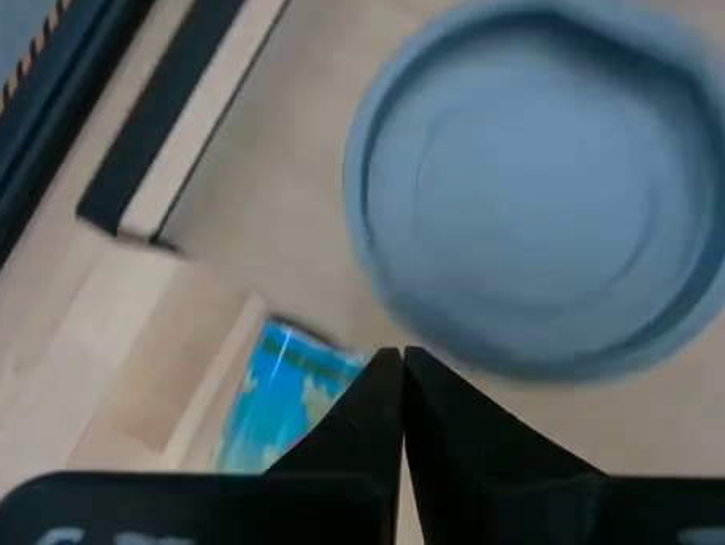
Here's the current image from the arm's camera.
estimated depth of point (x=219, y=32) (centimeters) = 13.8
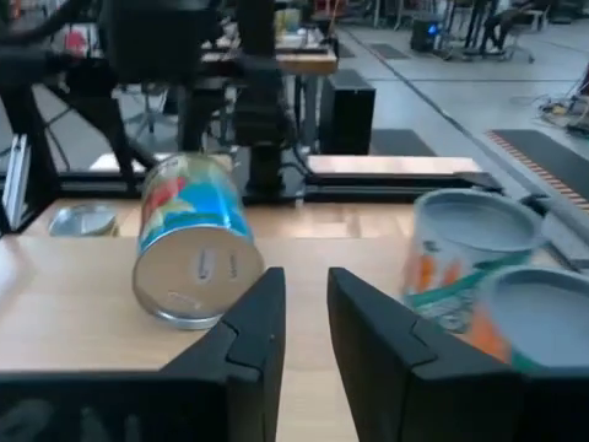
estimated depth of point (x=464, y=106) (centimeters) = 409.4
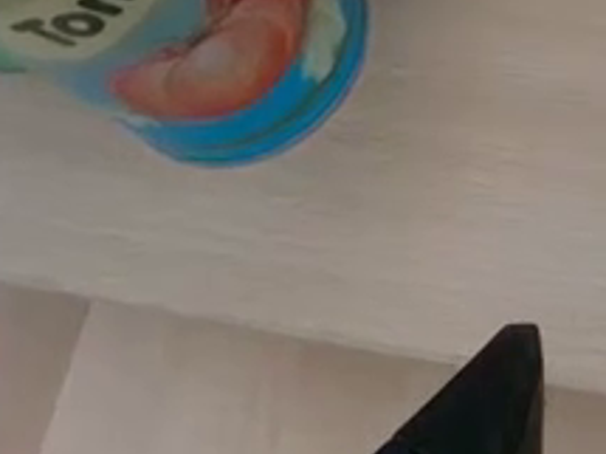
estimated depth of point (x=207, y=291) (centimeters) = 22.0
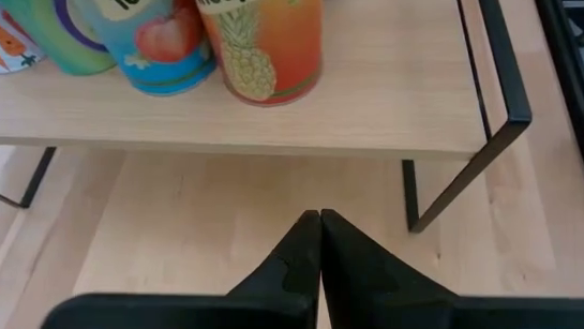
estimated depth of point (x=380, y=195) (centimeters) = 34.0
